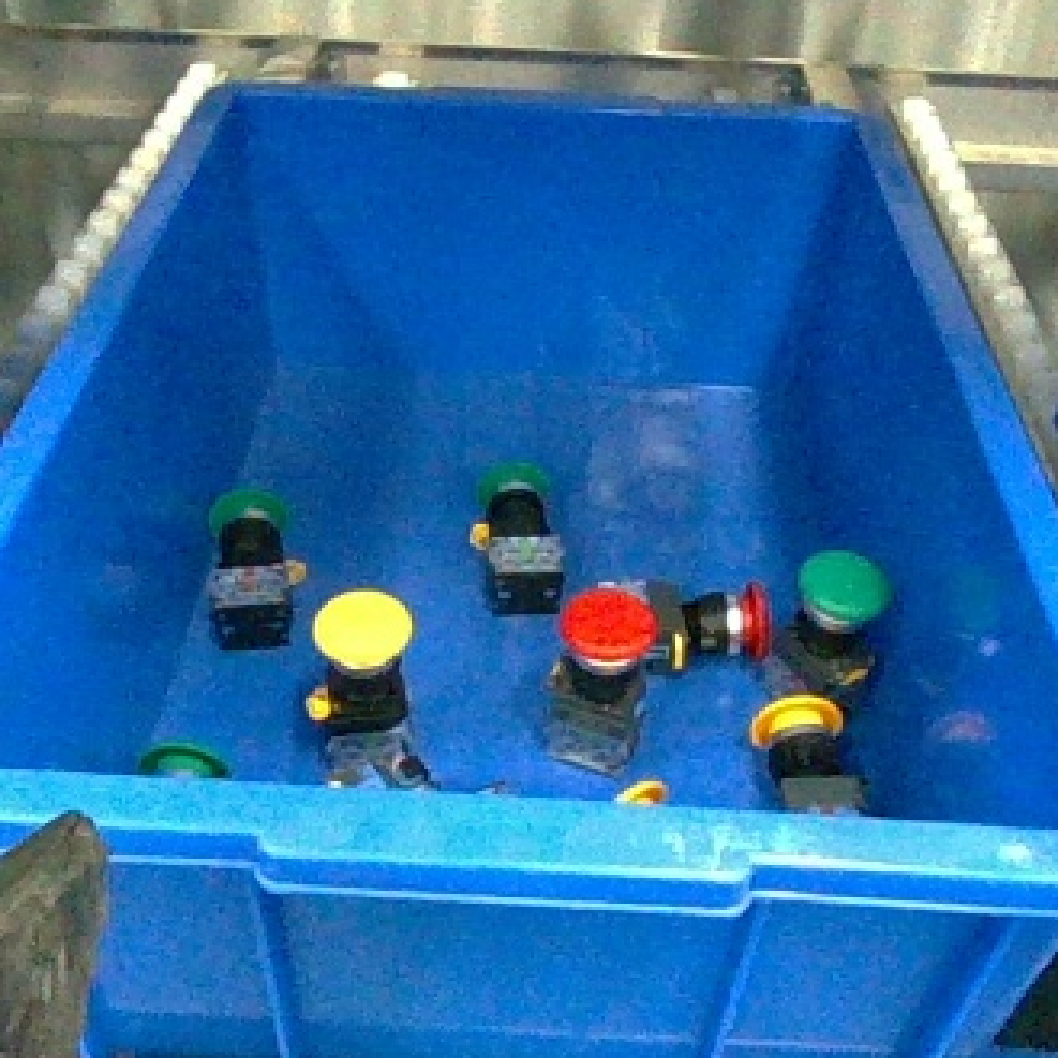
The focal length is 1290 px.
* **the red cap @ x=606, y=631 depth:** 52 cm
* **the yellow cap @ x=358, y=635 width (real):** 4 cm
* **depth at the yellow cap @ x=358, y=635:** 52 cm
